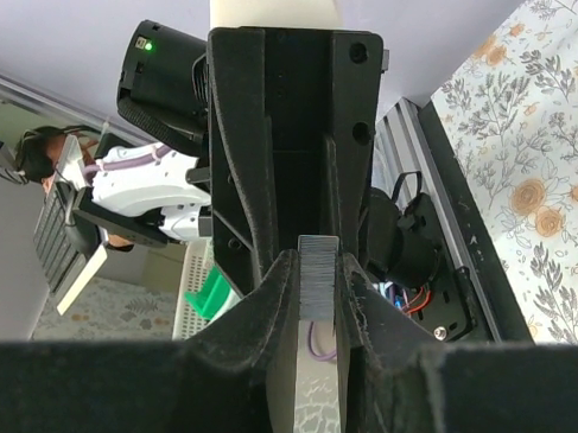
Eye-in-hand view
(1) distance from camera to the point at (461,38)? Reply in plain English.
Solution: By my estimate, the point at (461,38) is 65.3 centimeters from the camera.
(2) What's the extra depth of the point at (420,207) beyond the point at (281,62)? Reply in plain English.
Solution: How much farther the point at (420,207) is than the point at (281,62) from the camera: 39.2 centimeters.
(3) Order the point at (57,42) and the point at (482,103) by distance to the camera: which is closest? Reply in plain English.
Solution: In the comparison between the point at (57,42) and the point at (482,103), the closer to the camera is the point at (482,103).
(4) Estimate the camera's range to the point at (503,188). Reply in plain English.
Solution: By my estimate, the point at (503,188) is 48.6 centimeters from the camera.
